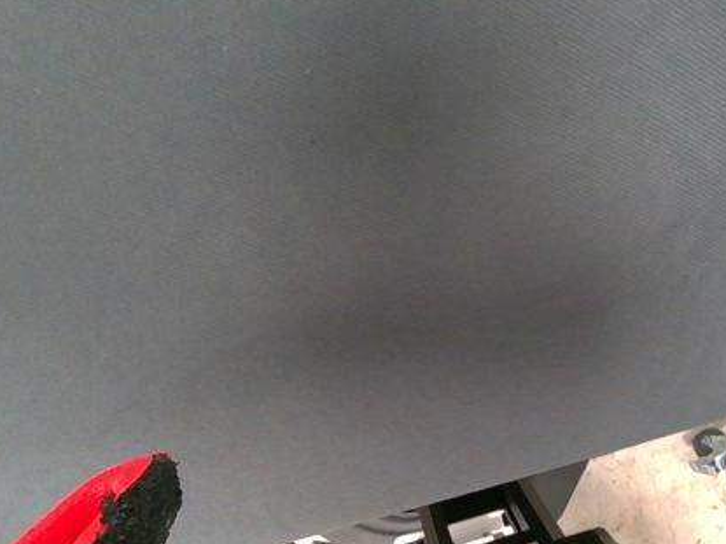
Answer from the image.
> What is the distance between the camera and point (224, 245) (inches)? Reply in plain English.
The camera depth at point (224, 245) is 6.9in.
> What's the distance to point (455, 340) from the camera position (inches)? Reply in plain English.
The distance between the lens and point (455, 340) is 7.6in.
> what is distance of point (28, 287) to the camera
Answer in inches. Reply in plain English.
From the lens, point (28, 287) is about 6.8in away.
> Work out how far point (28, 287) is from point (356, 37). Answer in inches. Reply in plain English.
Measured in 3D, the distance from point (28, 287) to point (356, 37) is 3.9in.
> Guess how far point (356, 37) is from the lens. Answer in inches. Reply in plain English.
Point (356, 37) appears at a camera distance of 6.3in.
